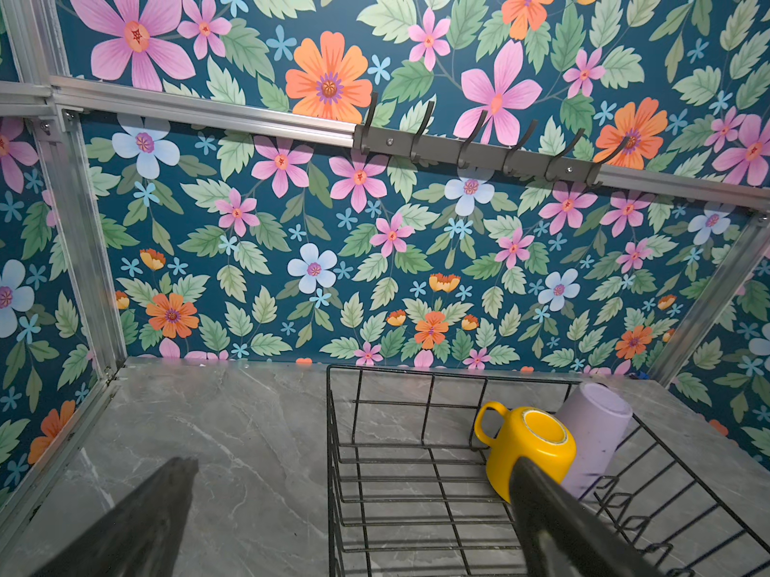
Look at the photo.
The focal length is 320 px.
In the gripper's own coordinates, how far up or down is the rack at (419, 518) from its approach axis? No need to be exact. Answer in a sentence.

For the arm to point straight at the rack at (419, 518), its up/down shift in the gripper's own frame is 0.34 meters down.

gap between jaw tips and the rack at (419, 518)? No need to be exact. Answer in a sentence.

From the fingertips, the distance to the rack at (419, 518) comes to 0.39 meters.

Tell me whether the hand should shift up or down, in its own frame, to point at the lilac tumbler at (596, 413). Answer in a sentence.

To aim directly at the lilac tumbler at (596, 413), the end effector must shift, in its own frame, down.

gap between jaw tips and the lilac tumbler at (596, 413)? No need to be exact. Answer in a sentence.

From the fingertips, the distance to the lilac tumbler at (596, 413) comes to 0.44 meters.

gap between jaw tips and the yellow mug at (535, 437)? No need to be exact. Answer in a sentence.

From the fingertips, the distance to the yellow mug at (535, 437) comes to 0.38 meters.

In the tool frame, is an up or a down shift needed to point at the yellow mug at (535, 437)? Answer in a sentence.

To aim directly at the yellow mug at (535, 437), the end effector must shift, in its own frame, down.

